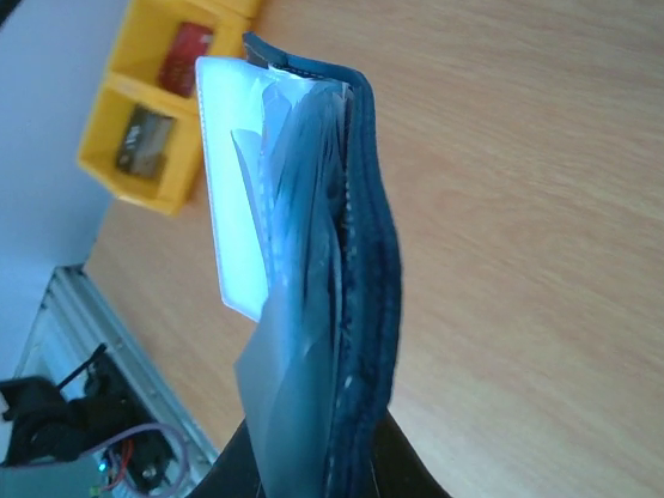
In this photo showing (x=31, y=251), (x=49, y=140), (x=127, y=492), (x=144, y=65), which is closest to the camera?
(x=127, y=492)

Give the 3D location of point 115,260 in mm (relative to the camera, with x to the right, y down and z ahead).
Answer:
(-311, 16, 664)

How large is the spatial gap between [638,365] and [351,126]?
304mm

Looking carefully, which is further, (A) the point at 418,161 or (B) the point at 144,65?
(B) the point at 144,65

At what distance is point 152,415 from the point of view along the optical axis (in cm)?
55.8

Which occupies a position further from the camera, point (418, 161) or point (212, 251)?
point (212, 251)

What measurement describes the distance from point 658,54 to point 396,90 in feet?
0.63

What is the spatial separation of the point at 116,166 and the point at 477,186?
0.48 meters

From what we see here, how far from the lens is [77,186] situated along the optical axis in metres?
0.72

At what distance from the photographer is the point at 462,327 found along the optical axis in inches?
14.21

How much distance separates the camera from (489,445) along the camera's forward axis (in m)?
0.34

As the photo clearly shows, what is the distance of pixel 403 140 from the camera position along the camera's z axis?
41.3 cm

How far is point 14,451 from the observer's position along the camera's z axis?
465 millimetres

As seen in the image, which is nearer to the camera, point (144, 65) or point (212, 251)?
point (212, 251)

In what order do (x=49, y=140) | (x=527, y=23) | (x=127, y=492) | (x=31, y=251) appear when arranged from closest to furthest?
(x=527, y=23)
(x=127, y=492)
(x=49, y=140)
(x=31, y=251)

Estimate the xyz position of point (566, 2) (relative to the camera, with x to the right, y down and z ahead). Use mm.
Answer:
(173, -181, 348)

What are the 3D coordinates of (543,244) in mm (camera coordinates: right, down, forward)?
(149, -3, 335)

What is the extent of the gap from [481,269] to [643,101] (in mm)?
152

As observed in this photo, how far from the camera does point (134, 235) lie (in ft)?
2.11

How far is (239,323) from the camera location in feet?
1.64

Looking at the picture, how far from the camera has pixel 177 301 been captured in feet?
1.86

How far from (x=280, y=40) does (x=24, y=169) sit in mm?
427

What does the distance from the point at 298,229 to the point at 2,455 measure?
1.816 feet
